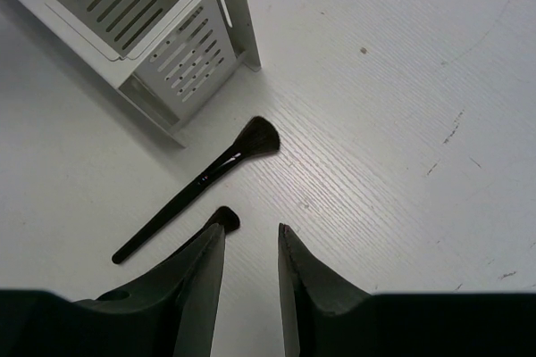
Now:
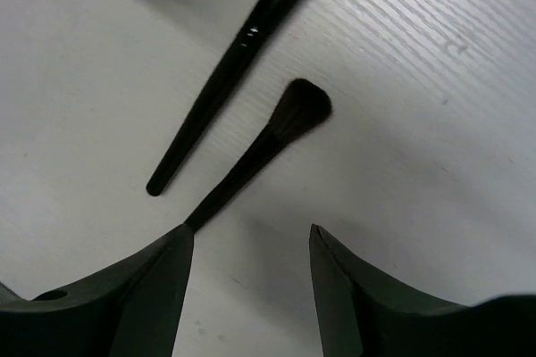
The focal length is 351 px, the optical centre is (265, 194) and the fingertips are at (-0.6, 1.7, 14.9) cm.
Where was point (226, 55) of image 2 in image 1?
[187, 187]
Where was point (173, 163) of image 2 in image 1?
[135, 244]
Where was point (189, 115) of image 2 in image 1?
[157, 215]
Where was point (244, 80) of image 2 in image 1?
[194, 202]
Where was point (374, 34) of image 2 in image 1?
[266, 192]
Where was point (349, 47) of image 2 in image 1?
[253, 196]
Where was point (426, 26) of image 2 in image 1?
[290, 193]
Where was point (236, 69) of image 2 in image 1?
[191, 194]
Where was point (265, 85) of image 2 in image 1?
[205, 207]
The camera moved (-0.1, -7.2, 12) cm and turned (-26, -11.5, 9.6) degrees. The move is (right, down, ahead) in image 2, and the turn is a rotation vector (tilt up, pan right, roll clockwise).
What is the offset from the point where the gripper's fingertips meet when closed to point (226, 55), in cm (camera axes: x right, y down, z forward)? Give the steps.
Match in image 1: (187, 187)
Lens distortion: small
Corrected for the turn = (187, 187) rotated by (26, 11.5, -9.6) degrees = (241, 26)
Shift in y = 26 - 55 = -29 px
Pixels from centre = 26 - 194 = -168 px
Depth = (focal length * move down - pixels from centre * move ahead) / shift = (351 * (-7.2) - (-168) * 12) / (-29) = (-2527.2 - (-2016)) / (-29) = -511.2 / (-29) = 17.6 cm
Right of the camera = (x - centre x) * depth / focal length = (226 - 265) * 17.6 / 351 = -2.0 cm
Down from the camera = (y - centre y) * depth / focal length = (55 - 194) * 17.6 / 351 = -7.0 cm
From the fingertips = (right, down, depth) - fingertips = (-2.0, -7.0, 17.6) - (-0.6, 1.7, 14.9) = (-1.4, -8.7, 2.7) cm
Would closing now pinch that exact spot? no
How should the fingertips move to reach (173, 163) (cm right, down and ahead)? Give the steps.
Match in image 1: (135, 244)
Lens distortion: small
Corrected for the turn = (135, 244) rotated by (26, 11.5, -9.6) degrees = (205, 98)
Shift in y = 98 - 163 = -65 px
Pixels from centre = 98 - 194 = -96 px
Depth = (focal length * move down - pixels from centre * move ahead) / shift = (351 * (-7.2) - (-96) * 12) / (-65) = (-2527.2 - (-1152)) / (-65) = -1375.2 / (-65) = 21.2 cm
Right of the camera = (x - centre x) * depth / focal length = (173 - 265) * 21.2 / 351 = -5.6 cm
Down from the camera = (y - centre y) * depth / focal length = (163 - 194) * 21.2 / 351 = -1.9 cm
From the fingertips = (right, down, depth) - fingertips = (-5.6, -1.9, 21.2) - (-0.6, 1.7, 14.9) = (-5.0, -3.6, 6.3) cm
Would closing now pinch that exact spot? no
